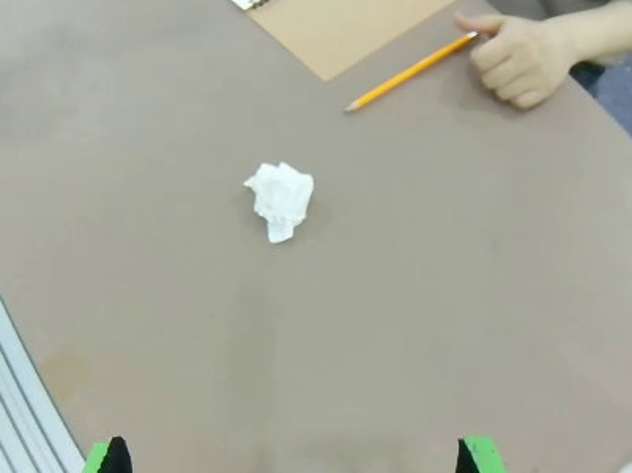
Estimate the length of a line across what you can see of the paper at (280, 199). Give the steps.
Real size ≈ 5.4 cm
Edges: (256, 211), (313, 183)
Apparent size = √((313 − 256)² + (211 − 183)²) = 64 px
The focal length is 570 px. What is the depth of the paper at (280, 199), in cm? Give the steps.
Distance = focal length × real size / apparent size = 570 × 5.4 / 64 = 48.1 cm
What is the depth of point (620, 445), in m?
0.419
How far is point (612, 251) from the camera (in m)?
0.470
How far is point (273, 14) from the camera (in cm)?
57.3
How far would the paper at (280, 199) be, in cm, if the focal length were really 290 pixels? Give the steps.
Distance = focal length × real size / apparent size = 290 × 5.4 / 64 = 24.5 cm
